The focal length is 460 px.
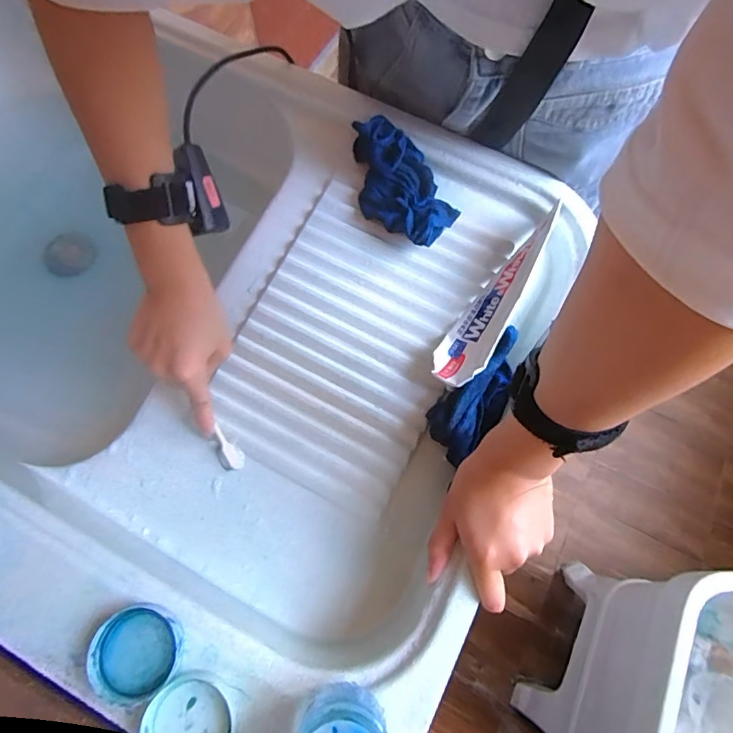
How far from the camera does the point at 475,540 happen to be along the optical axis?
1.055 ft

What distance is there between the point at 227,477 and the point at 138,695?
0.170m

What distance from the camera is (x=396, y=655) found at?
0.323 m

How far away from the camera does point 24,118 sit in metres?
0.707

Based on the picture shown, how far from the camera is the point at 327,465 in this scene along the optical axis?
0.420 m

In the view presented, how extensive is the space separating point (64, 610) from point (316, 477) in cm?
20.3

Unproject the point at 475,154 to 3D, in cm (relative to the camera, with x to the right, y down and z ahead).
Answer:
(10.9, -21.1, 45.9)

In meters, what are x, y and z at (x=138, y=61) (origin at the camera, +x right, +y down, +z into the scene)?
(-0.152, -0.203, 0.308)

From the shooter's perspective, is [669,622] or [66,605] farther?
[669,622]

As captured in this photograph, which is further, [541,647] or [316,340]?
[541,647]

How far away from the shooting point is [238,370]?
0.438m

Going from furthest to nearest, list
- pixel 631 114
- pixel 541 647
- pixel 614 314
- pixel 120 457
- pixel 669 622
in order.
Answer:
pixel 541 647 > pixel 669 622 > pixel 120 457 > pixel 631 114 > pixel 614 314

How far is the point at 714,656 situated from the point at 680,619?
23.8 centimetres

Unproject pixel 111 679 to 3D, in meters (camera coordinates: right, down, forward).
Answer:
(-0.166, 0.204, 0.300)

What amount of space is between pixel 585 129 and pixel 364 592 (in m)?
0.437

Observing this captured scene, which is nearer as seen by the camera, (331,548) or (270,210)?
(331,548)

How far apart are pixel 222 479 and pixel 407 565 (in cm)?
18.2

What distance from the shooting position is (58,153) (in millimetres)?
754

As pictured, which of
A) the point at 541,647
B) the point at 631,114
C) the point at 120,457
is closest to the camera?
the point at 631,114

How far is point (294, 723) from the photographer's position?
0.300 metres

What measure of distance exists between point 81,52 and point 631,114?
40.7 cm

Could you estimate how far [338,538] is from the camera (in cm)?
40.6

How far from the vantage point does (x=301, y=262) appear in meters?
0.463
